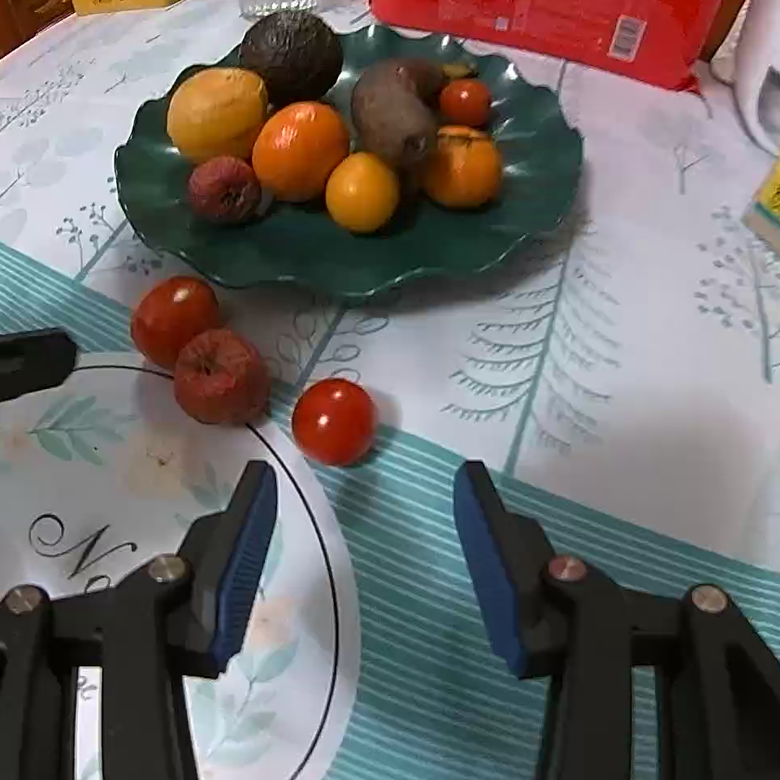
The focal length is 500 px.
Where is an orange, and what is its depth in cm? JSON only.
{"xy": [301, 142], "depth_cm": 19.1}
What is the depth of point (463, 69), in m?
0.27
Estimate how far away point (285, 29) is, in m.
0.23
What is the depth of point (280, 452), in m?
0.17
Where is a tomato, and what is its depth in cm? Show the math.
Position in the image: (332, 421)
Edge pixels: (316, 460), (353, 384)
Size in the image = √((353 − 316)² + (460 − 384)²) = 85 px
Actual size ≈ 2.6 cm
Distance = focal length × actual size / size in the image = 500 × 2.6 / 85 = 15.3 cm
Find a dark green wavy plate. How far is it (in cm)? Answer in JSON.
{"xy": [296, 244], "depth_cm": 20.8}
